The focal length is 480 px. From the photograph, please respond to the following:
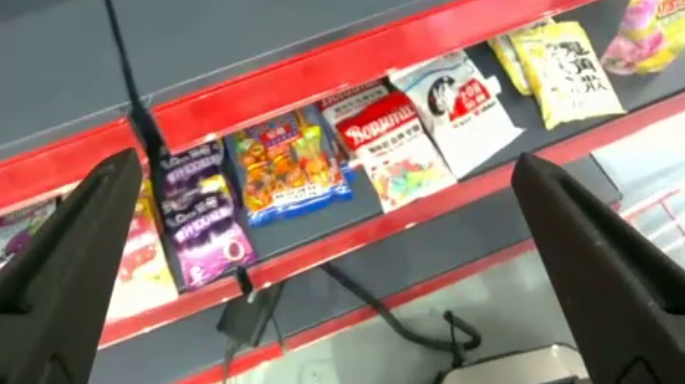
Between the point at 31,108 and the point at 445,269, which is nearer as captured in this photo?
the point at 31,108

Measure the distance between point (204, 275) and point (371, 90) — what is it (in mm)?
402

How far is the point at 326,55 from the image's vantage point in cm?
36.0

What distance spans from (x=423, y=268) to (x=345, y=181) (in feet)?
1.539

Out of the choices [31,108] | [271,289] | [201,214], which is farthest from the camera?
[271,289]

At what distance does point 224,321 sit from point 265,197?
0.432m

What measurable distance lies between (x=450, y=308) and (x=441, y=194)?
1.694 ft

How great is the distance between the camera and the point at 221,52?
354 millimetres

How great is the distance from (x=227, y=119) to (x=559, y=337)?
1.095 m

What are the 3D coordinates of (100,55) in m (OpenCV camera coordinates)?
(-0.190, -0.108, 0.358)

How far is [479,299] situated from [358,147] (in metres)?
0.639

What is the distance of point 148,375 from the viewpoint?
1016 millimetres

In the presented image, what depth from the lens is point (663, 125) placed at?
1386 mm

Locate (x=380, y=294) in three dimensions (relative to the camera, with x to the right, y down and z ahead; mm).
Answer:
(84, 234, 1101)

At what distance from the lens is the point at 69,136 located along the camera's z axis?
0.332 m

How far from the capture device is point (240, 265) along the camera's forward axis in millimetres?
702

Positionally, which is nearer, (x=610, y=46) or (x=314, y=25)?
(x=314, y=25)

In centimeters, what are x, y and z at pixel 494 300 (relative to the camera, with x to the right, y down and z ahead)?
(36.4, 26.6, 120.7)

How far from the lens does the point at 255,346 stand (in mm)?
1027

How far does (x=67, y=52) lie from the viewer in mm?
361

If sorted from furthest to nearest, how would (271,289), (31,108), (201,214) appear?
(271,289)
(201,214)
(31,108)

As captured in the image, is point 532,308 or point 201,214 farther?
point 532,308

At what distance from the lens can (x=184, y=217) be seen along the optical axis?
0.728 metres
